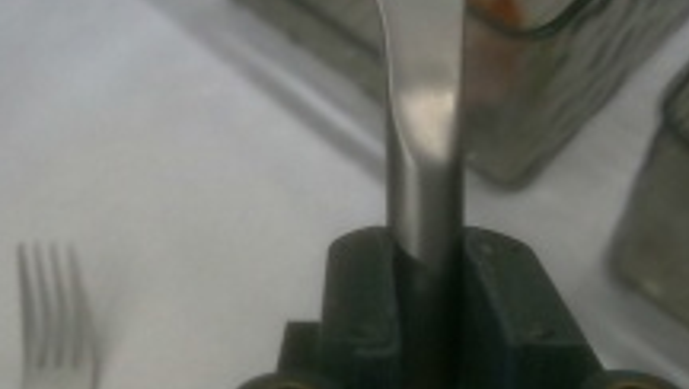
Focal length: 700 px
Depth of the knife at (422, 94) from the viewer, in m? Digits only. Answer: 0.094
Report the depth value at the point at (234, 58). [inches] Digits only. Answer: 10.7
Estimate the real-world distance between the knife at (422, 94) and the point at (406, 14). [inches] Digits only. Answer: 0.4
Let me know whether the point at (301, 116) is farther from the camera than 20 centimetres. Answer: yes
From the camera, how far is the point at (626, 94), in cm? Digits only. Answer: 23.9
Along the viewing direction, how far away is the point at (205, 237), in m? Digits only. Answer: 0.236
